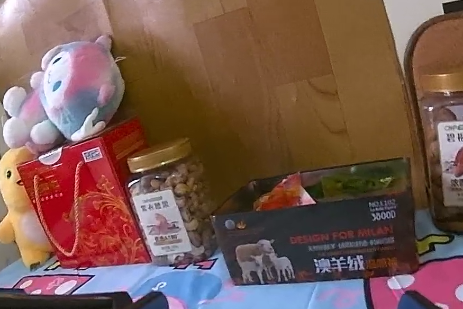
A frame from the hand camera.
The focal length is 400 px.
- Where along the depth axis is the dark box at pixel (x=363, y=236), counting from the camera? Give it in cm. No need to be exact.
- It's roughly 36 cm from the lens.
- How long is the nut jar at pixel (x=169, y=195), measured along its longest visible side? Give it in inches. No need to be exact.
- That's around 6 in.
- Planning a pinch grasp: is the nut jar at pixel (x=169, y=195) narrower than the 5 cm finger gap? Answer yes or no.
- no
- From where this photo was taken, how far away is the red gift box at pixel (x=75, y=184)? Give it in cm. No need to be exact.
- The depth is 49 cm.
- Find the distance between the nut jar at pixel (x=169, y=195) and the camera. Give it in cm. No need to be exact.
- 47 cm or so.
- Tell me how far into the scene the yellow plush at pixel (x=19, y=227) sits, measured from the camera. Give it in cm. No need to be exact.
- I'd estimate 60 cm.
